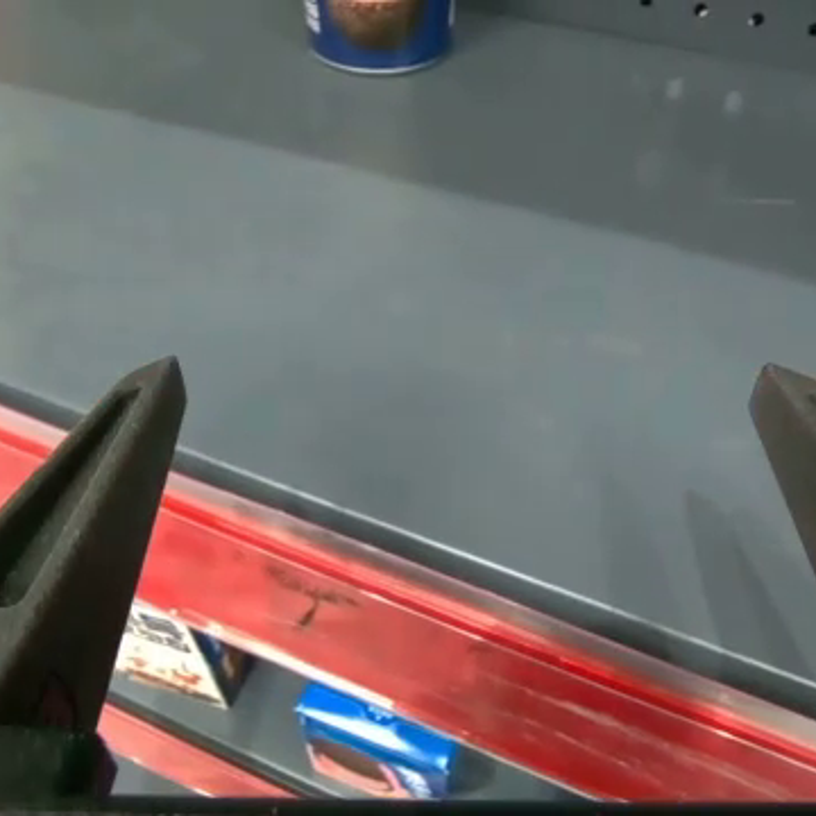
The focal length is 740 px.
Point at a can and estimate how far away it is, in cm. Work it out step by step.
Location: (357, 48)
Opposite edges: (311, 37), (449, 37)
Size in pixels = 449 - 311 = 138 px
Real size ≈ 5.5 cm
Distance = focal length · real size / size in pixels = 740 · 5.5 / 138 = 29.5 cm
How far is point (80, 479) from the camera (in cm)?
9.3
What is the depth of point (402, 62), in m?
0.284
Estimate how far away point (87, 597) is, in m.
0.085
